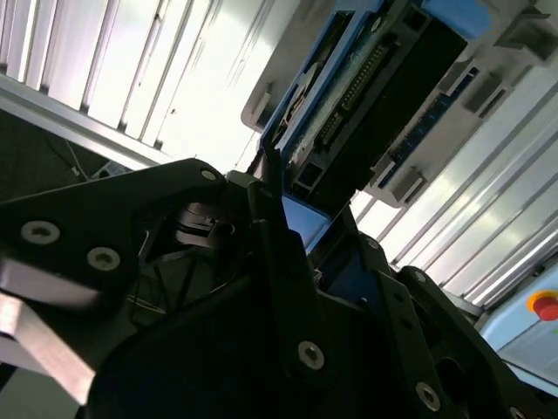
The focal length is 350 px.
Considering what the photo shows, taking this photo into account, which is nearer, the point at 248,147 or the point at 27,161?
the point at 248,147

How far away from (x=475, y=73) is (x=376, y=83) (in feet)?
0.831

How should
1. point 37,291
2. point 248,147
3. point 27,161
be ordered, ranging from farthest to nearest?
1. point 27,161
2. point 248,147
3. point 37,291

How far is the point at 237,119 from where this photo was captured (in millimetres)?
356

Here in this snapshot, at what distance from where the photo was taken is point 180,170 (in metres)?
0.102

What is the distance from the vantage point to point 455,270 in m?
0.450

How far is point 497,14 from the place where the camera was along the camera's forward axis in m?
0.296

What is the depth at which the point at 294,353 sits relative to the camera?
0.062 m

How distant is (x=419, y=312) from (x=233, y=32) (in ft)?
0.972

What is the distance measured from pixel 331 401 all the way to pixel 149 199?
0.061 meters

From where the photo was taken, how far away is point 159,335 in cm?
6.2

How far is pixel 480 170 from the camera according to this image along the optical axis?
380mm

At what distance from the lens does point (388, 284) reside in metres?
0.097

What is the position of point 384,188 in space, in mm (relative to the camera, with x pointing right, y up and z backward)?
(118, 21, -383)

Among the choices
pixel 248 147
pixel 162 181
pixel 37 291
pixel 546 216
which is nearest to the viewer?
pixel 37 291

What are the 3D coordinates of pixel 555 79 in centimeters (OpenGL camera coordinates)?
(27.0, 12.4, -33.2)

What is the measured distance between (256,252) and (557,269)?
0.469 meters

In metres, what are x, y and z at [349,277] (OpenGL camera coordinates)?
(0.024, -0.023, -0.116)

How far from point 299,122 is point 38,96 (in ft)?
1.080

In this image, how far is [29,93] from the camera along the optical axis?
13.52 inches

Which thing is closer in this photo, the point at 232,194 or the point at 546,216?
the point at 232,194

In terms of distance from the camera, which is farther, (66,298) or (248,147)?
(248,147)
